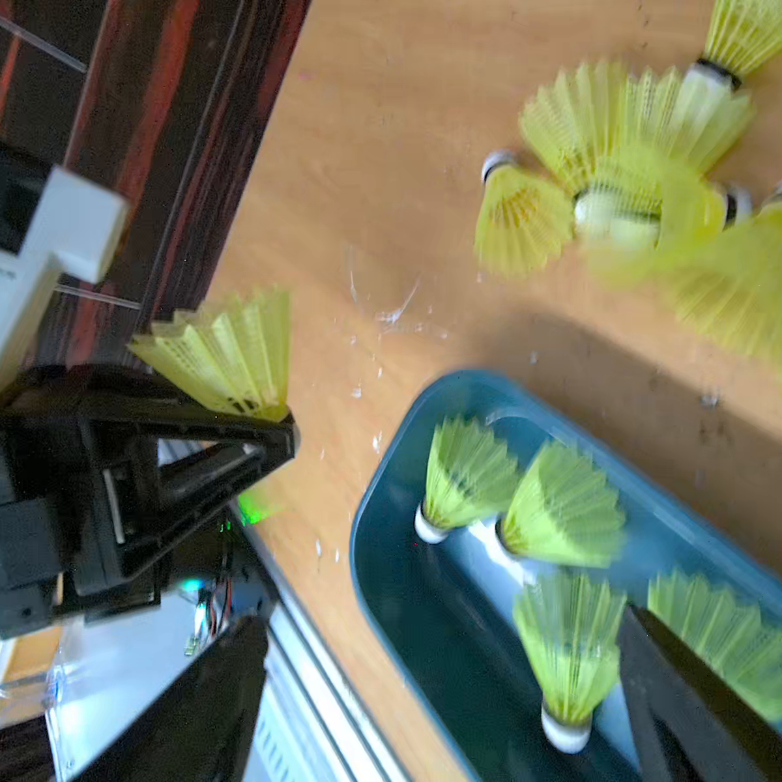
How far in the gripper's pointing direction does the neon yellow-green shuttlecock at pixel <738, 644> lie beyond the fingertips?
6.5 centimetres

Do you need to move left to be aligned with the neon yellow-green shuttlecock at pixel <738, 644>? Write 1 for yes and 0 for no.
0

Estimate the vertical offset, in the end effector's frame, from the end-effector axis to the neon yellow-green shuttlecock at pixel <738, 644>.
9.3 centimetres down

